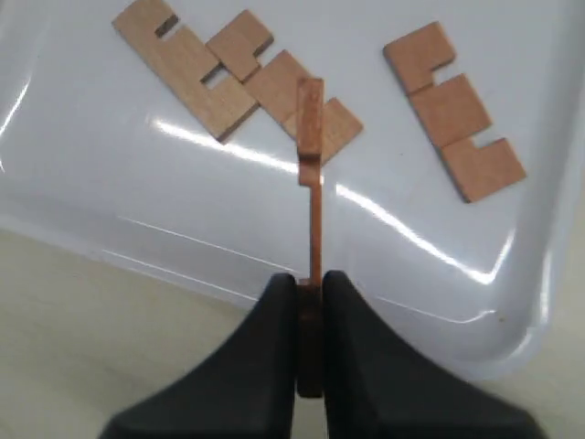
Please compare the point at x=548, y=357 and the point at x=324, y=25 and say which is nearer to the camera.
the point at x=548, y=357

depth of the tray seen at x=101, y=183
approximately 0.204m

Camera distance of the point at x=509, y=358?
approximately 0.173m

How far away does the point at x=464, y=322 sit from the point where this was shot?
approximately 0.180m

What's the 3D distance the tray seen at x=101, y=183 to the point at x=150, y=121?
approximately 0.035m

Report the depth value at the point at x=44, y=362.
approximately 0.196m

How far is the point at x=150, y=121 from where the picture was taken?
approximately 0.206m

